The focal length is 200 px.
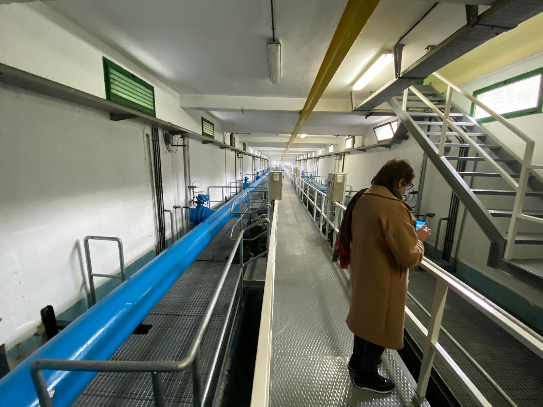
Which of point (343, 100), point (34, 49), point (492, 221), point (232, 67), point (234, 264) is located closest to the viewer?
point (34, 49)

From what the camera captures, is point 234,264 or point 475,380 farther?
point 234,264

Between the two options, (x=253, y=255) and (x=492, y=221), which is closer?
(x=492, y=221)

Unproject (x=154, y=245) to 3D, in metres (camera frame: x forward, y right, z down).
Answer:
(3.76, -2.26, 0.81)

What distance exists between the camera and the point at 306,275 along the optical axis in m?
2.63

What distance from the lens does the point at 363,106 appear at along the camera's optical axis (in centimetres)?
388

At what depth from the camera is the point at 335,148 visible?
10547 mm

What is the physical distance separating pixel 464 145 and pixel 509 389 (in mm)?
2943

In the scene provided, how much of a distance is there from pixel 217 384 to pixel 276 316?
75 centimetres

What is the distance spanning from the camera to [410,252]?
1.03 metres

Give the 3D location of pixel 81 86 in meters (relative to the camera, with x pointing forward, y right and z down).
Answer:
(2.22, -2.16, -1.33)

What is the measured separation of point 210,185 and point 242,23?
16.9 feet

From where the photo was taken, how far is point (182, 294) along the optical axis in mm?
2691

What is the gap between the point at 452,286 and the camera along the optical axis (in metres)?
1.11

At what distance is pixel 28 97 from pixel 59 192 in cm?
91

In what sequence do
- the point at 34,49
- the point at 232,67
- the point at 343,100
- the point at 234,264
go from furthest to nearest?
the point at 343,100 → the point at 234,264 → the point at 232,67 → the point at 34,49

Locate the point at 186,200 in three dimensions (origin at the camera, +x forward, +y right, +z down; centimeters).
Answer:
(491, -213, -7)

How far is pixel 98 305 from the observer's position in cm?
159

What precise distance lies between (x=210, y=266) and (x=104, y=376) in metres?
1.86

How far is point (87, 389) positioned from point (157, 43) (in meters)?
3.64

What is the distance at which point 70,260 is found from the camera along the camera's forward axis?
224 cm

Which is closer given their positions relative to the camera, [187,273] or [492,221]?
[492,221]

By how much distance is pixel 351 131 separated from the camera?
737 centimetres
